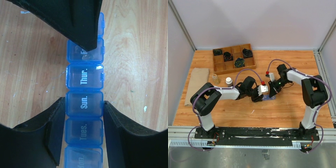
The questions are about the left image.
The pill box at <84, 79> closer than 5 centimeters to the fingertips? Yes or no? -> yes
